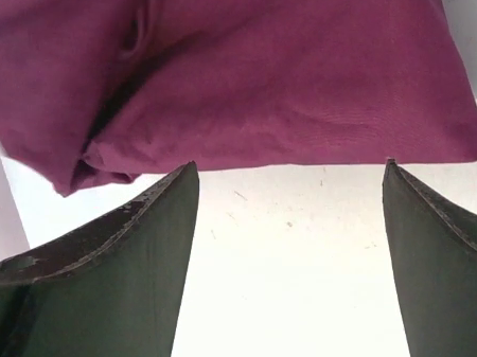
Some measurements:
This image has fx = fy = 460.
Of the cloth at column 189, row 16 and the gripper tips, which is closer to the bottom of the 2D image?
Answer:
the gripper tips
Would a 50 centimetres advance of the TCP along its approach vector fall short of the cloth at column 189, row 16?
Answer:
nope
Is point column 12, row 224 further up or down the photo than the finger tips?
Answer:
down
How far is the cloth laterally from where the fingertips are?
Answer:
left 8.2 centimetres
